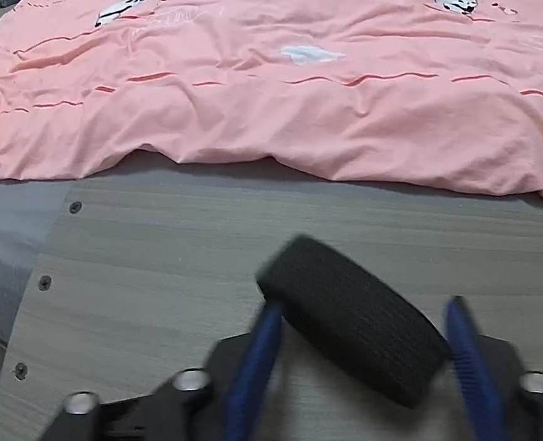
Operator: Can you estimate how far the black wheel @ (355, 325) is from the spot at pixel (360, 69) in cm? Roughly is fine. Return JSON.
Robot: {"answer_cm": 35}
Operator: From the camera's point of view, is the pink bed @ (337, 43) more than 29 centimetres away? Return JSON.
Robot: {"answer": true}
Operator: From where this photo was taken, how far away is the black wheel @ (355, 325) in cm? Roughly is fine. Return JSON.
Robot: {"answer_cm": 10}
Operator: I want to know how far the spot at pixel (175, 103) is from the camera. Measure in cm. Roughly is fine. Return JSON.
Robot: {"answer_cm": 37}
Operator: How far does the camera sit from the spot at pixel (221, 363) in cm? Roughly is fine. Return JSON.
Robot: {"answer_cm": 9}
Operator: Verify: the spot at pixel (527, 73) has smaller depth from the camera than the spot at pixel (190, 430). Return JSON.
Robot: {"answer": false}
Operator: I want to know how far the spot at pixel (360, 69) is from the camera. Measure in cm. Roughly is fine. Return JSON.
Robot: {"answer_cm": 39}
